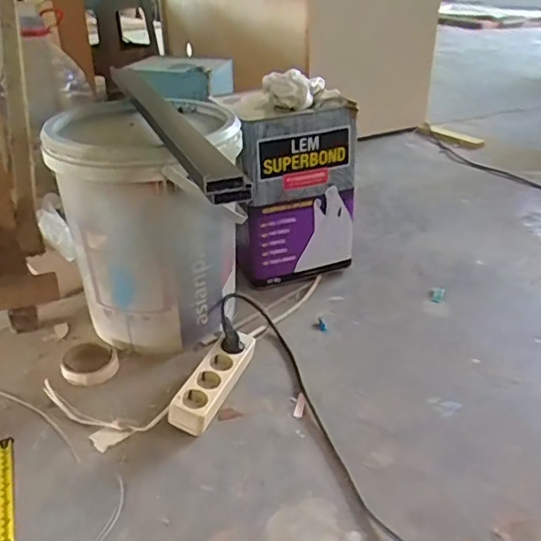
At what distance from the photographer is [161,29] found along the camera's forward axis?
2.706m

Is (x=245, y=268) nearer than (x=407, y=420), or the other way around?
(x=407, y=420)

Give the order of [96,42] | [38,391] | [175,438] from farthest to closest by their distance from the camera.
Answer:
1. [96,42]
2. [38,391]
3. [175,438]

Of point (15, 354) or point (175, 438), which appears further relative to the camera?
point (15, 354)

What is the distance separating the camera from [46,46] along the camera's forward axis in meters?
1.430

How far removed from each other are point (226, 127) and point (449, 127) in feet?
4.784

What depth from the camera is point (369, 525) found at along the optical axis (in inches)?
26.35

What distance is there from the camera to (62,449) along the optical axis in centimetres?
77.0

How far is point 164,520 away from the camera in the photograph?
0.674m

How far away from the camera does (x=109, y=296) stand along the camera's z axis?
2.938 feet

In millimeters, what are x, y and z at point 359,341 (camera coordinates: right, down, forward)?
(159, 127, 988)

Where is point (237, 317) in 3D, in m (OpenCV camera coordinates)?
(-0.061, 0.087, 1.020)

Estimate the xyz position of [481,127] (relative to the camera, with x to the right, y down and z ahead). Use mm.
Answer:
(830, -563, 2170)

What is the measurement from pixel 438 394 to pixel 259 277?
1.389ft

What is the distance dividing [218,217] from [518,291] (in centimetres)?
66.5

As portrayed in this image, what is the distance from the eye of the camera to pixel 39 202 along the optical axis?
1331 millimetres

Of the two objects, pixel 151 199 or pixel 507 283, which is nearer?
pixel 151 199

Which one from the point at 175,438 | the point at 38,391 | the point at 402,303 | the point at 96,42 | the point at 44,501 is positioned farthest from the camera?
the point at 96,42

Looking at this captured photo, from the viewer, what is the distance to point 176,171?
30.44 inches

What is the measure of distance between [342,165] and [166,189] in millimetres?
408

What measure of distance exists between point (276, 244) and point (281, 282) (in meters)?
0.093

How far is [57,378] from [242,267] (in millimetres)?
406

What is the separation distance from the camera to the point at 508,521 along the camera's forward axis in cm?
67.2
